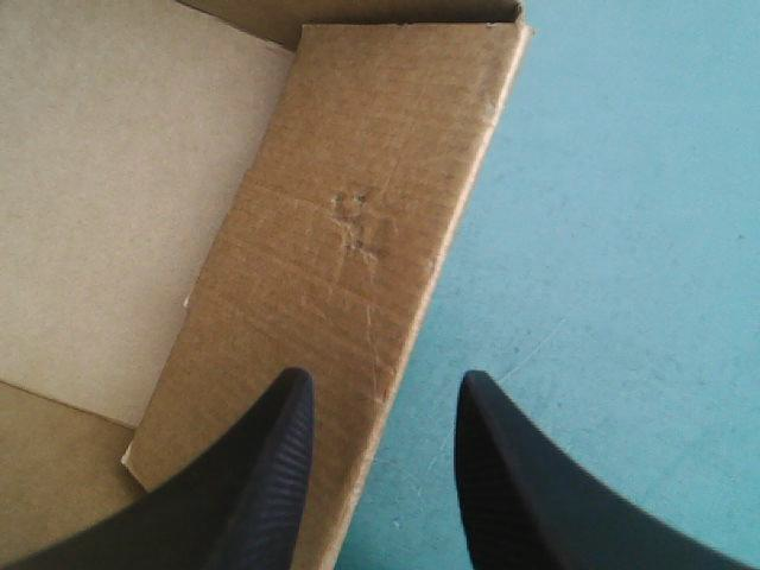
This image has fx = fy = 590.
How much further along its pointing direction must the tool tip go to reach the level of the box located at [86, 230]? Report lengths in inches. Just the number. 5.2
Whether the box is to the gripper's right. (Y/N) N.
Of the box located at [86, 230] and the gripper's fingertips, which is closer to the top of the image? The box located at [86, 230].
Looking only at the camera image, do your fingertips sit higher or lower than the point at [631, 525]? Higher.
